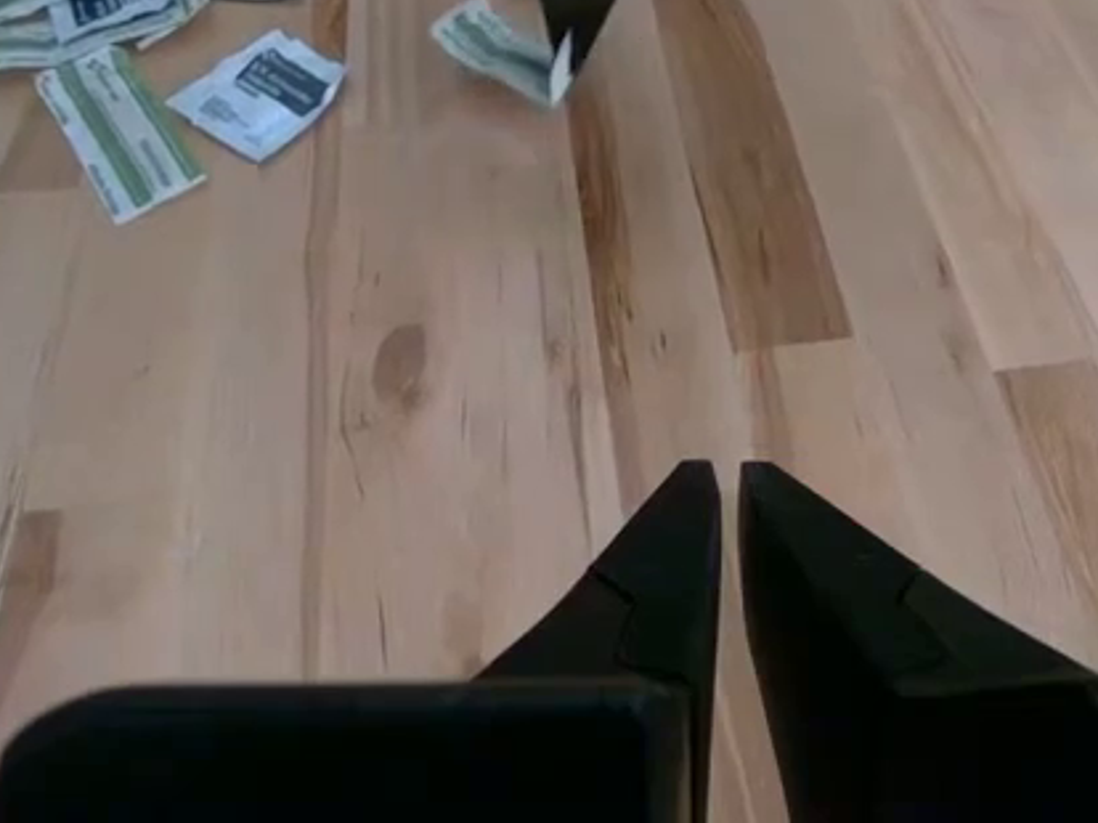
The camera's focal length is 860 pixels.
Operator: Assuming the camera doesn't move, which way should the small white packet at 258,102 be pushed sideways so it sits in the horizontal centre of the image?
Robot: right
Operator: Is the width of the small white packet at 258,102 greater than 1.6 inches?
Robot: yes
